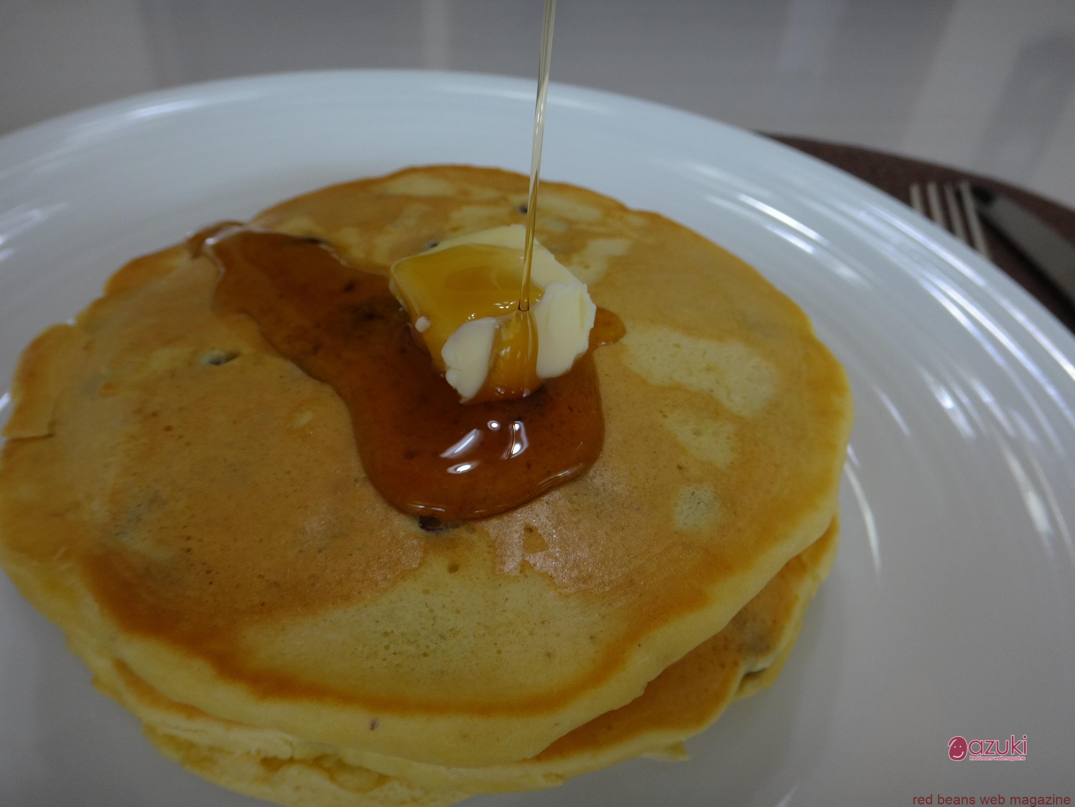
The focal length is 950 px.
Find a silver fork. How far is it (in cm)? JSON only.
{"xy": [954, 212], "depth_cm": 25.6}
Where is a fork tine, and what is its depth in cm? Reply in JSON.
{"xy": [974, 221], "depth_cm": 25.3}
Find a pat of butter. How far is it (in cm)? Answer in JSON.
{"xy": [488, 297], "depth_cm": 14.3}
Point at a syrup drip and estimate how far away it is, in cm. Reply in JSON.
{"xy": [405, 381], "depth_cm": 14.6}
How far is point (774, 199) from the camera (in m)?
0.245
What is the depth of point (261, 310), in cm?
16.4
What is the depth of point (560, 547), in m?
0.139
